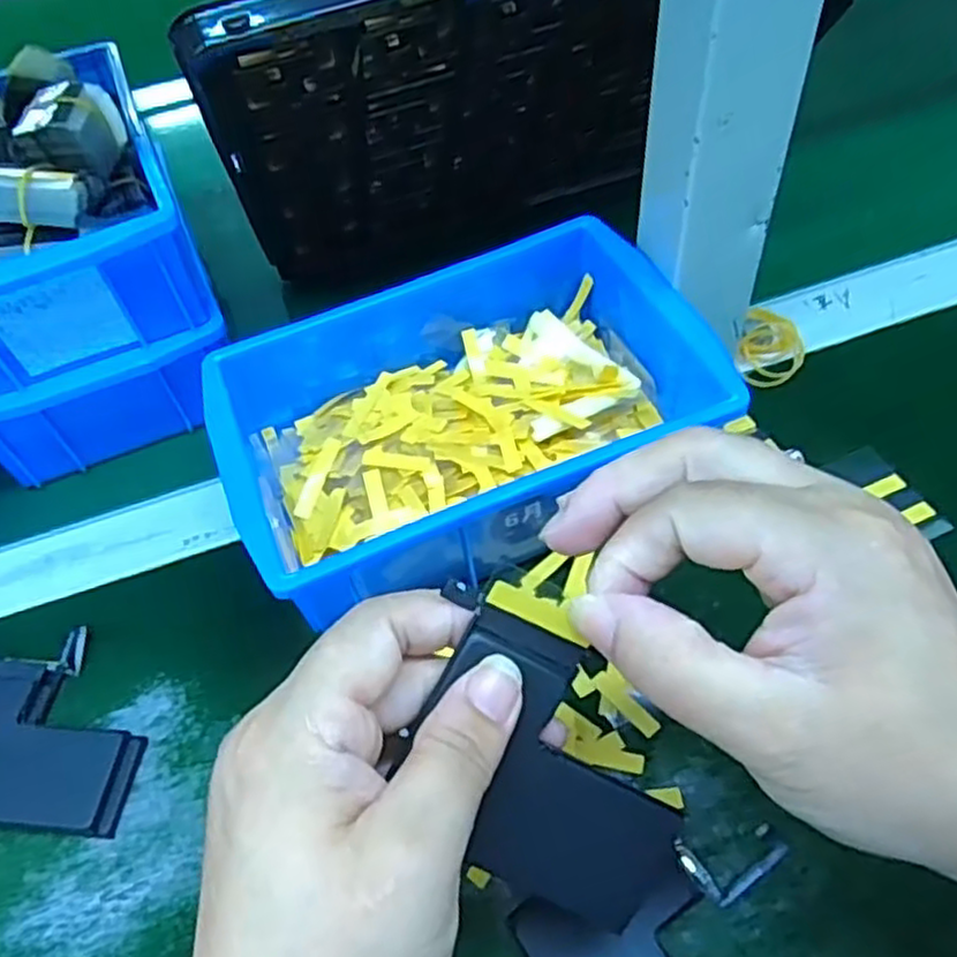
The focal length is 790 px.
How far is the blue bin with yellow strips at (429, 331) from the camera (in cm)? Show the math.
Endpoints: (228, 508), (714, 330)
Real size: about 22.7 cm
Size in pixels = sqrt((714 - 228)^2 + (508 - 330)^2) = 518 px
Depth = focal length * real size / size in pixels = 790 * 22.7 / 518 = 34.6 cm
